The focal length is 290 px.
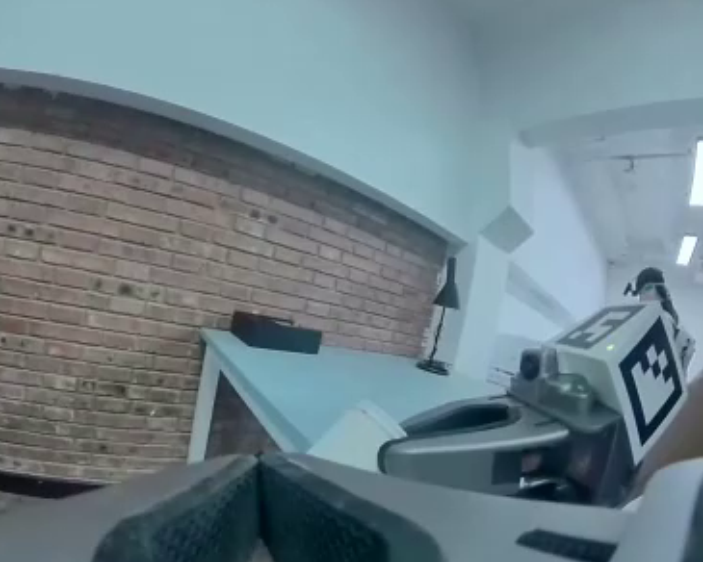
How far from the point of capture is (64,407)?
579mm

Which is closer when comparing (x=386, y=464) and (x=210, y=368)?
(x=386, y=464)

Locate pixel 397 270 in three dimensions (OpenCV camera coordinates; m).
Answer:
(0.227, -0.053, 1.491)

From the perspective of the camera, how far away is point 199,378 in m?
0.89

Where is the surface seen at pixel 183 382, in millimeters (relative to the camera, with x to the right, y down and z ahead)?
(-563, 352, 850)

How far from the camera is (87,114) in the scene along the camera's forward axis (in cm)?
61.5

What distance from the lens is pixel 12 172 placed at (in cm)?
47.1

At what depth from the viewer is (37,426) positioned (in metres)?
0.51

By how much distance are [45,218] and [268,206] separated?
0.76m

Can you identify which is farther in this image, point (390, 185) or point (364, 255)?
point (364, 255)

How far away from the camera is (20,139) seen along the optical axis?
47.8cm

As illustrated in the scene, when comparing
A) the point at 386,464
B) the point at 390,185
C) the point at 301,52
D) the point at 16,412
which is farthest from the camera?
the point at 390,185

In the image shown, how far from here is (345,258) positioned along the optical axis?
1279 millimetres

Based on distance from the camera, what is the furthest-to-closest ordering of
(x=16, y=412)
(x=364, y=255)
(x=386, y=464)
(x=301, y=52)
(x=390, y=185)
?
(x=364, y=255), (x=390, y=185), (x=301, y=52), (x=16, y=412), (x=386, y=464)

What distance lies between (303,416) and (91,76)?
1031 mm

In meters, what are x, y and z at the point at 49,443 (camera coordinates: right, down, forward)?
(-0.961, 0.544, 0.529)

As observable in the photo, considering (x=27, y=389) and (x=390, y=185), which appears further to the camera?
(x=390, y=185)

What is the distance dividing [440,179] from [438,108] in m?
0.39

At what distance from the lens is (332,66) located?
1.05m

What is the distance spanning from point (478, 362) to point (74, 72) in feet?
7.17

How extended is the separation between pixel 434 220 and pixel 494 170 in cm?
52.5

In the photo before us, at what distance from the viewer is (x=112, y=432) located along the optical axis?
681mm

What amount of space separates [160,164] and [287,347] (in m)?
0.73
